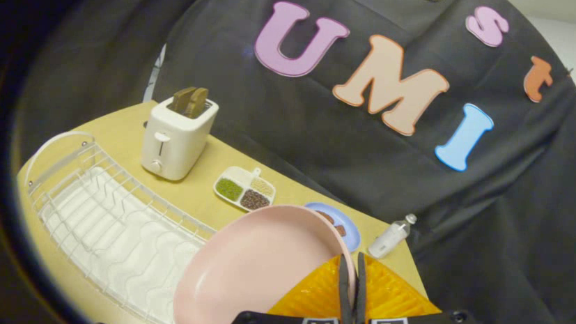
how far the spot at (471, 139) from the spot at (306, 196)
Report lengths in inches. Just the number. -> 26.9
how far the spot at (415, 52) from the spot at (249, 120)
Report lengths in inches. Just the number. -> 26.1
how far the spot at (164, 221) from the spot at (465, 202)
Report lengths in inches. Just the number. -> 42.8
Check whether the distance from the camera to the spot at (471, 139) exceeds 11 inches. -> Yes
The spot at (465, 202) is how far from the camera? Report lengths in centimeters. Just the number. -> 76.1
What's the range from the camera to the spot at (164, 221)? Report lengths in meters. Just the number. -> 0.398
